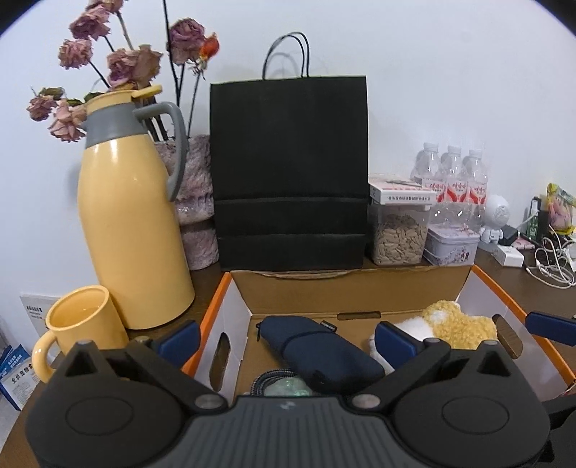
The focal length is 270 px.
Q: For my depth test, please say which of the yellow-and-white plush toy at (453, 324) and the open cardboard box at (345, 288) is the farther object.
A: the open cardboard box
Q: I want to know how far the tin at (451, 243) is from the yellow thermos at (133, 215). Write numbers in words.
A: fifty-one centimetres
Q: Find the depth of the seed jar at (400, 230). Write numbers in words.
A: forty-four centimetres
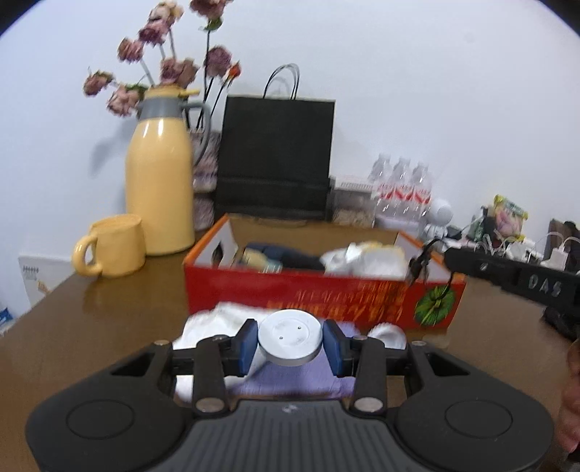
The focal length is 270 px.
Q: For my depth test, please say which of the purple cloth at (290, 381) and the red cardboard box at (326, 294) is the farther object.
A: the red cardboard box
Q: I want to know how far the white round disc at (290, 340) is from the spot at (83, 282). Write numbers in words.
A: thirty-eight centimetres
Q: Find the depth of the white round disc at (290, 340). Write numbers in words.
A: fourteen centimetres
